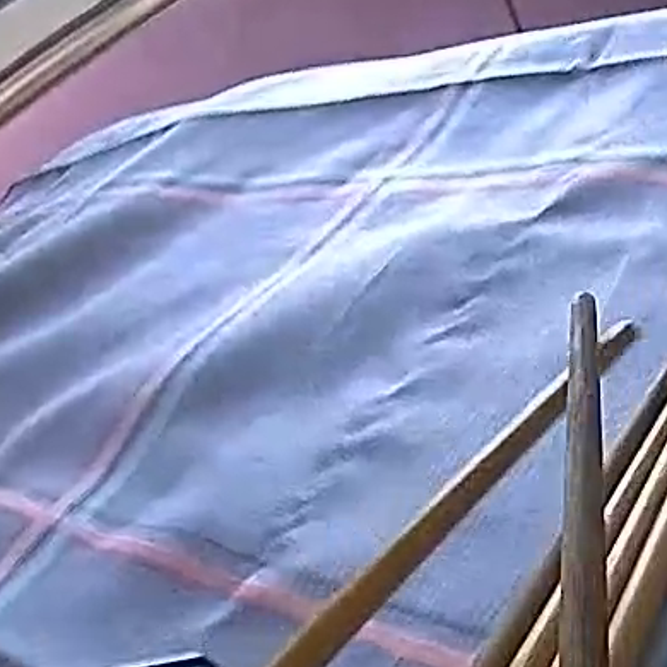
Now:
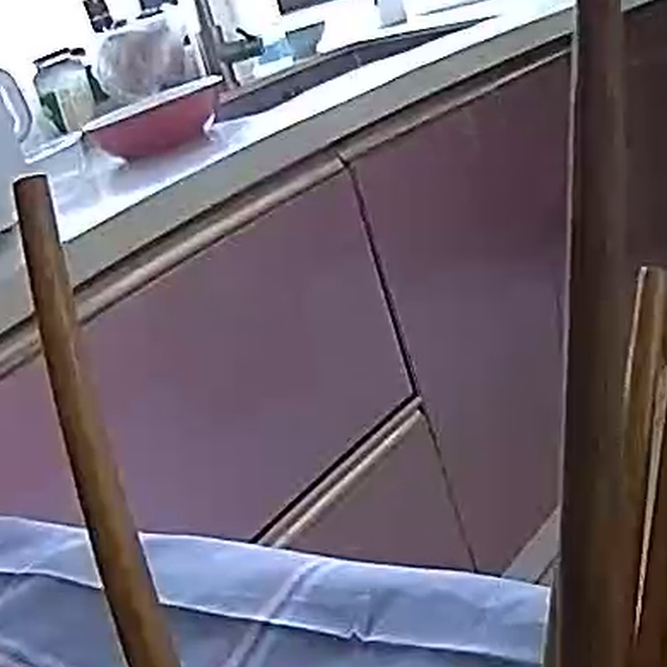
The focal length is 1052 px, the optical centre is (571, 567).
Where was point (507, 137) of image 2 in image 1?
out of view
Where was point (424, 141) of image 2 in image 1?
out of view
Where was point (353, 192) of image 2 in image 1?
out of view
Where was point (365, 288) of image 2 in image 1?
out of view
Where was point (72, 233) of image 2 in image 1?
out of view
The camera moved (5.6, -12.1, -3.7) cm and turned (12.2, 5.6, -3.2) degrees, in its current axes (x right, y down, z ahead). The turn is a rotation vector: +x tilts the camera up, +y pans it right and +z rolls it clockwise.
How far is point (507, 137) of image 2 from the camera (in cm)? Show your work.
Same point in image 1: out of view, so can't triangulate
Depth ~ 137.5 cm
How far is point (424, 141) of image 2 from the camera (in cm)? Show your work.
Same point in image 1: out of view, so can't triangulate
Depth ~ 120.8 cm
